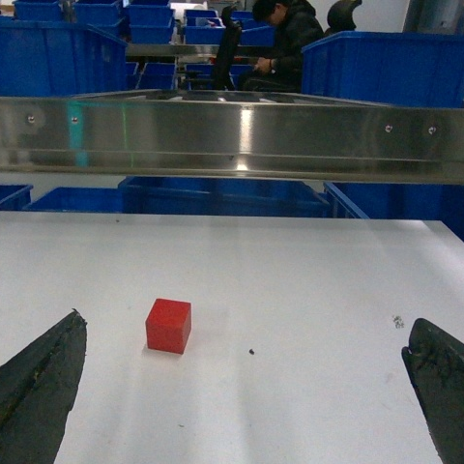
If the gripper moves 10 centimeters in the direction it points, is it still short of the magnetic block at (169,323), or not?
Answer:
Yes.
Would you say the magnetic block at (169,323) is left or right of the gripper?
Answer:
Left.
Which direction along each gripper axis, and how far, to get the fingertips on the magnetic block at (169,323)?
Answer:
Left 4.9 centimeters, then down 16.9 centimeters, then forward 18.9 centimeters.
